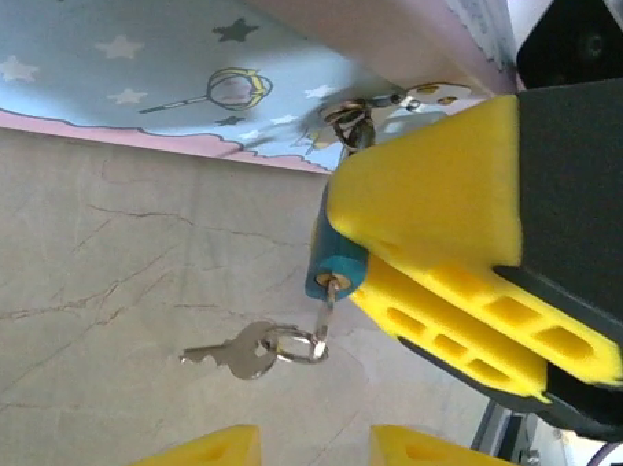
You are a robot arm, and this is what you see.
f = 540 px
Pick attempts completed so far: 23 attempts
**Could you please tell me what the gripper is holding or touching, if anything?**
A yellow and black gripper is holding a blue-green cylindrical keychain with a key attached.

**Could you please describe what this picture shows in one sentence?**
A yellow and black robotic gripper holds a blue-green cylindrical keychain with a silver key dangling from it, above a beige, veined surface beside a pale blue and pink item printed with stars.

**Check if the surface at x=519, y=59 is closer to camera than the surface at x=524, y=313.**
No

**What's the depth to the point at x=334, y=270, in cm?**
11.1 cm

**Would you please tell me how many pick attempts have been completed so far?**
So far, 23 attempts have been completed.

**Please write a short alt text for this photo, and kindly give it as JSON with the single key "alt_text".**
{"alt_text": "Yellow and black gripper holding a blue-green keychain with a silver key over a beige veined surface"}

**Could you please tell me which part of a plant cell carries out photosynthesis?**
Photosynthesis takes place in the chloroplasts.

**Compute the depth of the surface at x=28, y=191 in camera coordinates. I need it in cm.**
10.9 cm

